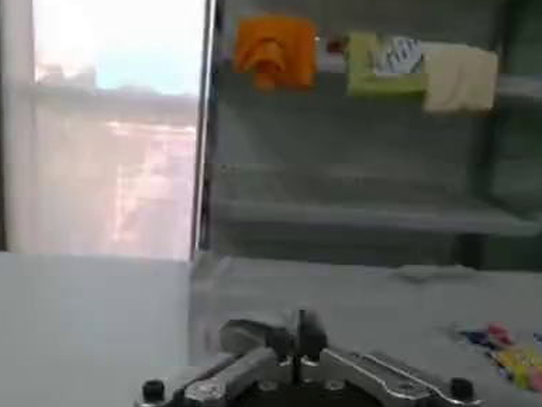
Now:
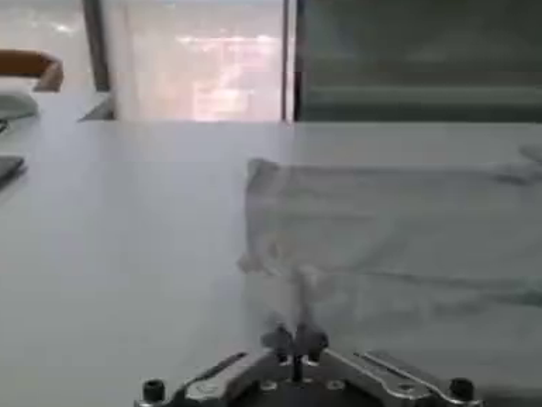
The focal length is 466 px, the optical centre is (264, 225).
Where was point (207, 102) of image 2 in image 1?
[112, 202]
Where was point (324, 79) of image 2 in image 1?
[236, 193]
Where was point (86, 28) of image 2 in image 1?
out of view
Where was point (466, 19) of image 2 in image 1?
[377, 140]
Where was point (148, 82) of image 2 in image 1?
[48, 175]
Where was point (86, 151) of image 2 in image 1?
out of view
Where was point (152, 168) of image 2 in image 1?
out of view
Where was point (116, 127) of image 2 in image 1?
out of view
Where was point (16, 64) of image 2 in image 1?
out of view
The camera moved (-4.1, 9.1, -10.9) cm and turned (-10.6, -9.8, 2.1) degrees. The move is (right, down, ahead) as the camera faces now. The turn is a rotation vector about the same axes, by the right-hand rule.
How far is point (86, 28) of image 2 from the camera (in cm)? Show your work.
Same point in image 1: out of view, so can't triangulate
Depth by eye: about 169.9 cm
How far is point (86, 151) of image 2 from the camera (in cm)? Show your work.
Same point in image 1: out of view, so can't triangulate
Depth by eye: about 56.7 cm
